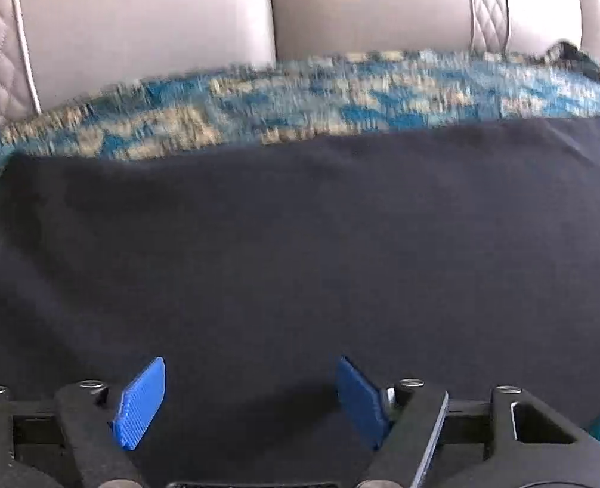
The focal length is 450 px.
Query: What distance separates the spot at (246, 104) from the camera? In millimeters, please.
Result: 378 millimeters.
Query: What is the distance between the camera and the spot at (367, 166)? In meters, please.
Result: 0.270 meters.
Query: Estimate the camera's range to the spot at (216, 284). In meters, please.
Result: 0.202 meters.
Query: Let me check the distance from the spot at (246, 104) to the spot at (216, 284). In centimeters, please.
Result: 22.6 centimeters.
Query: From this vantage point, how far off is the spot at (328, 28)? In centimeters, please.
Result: 52.8 centimeters.
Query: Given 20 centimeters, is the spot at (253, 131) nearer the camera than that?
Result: No.
